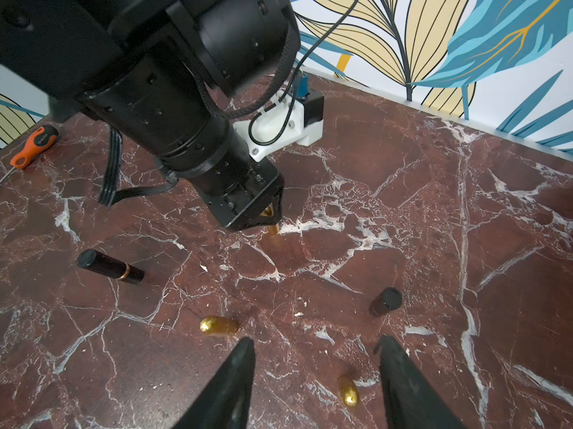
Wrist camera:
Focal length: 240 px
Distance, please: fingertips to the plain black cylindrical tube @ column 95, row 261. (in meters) about 0.291 m
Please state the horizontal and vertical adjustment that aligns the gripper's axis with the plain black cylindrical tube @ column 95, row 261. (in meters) left 0.240 m and down 0.074 m
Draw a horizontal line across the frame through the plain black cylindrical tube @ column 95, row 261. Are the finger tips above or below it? below
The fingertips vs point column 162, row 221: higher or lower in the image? lower
